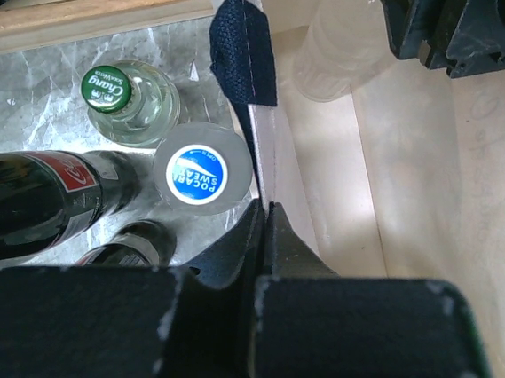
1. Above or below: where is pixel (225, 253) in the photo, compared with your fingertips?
Below.
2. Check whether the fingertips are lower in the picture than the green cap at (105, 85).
Yep.
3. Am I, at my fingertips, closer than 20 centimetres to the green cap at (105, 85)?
Yep.
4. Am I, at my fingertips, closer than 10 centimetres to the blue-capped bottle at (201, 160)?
Yep.
